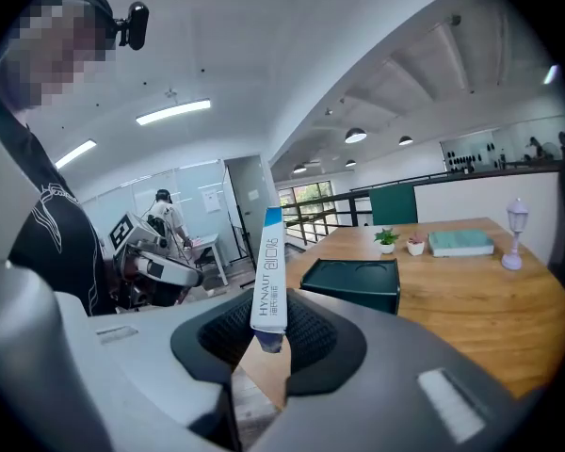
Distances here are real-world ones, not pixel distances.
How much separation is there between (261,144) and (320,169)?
340.7 cm

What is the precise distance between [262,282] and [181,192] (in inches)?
131.60

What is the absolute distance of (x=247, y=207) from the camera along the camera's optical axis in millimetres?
3648

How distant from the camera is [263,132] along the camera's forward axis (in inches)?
119.85

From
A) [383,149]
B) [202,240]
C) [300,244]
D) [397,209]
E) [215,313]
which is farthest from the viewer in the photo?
[383,149]

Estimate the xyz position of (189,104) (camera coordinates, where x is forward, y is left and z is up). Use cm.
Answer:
(141.2, 131.6, 174.2)

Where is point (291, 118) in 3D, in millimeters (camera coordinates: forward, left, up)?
(1981, -164, 1759)

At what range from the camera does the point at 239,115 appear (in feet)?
8.51

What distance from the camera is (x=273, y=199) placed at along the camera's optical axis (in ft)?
10.92

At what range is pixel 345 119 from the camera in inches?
140.00

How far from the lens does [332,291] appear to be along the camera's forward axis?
32.3 centimetres

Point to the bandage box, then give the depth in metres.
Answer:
(267, 278), 0.103 metres

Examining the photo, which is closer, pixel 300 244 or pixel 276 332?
pixel 276 332

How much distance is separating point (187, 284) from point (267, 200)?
3.28 m

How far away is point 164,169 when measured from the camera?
2.37 meters

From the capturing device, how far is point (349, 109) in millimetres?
3101

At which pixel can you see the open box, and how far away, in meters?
(351, 282), 0.325 meters

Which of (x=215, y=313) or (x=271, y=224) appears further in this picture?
(x=271, y=224)

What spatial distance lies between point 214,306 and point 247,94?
11.333 ft
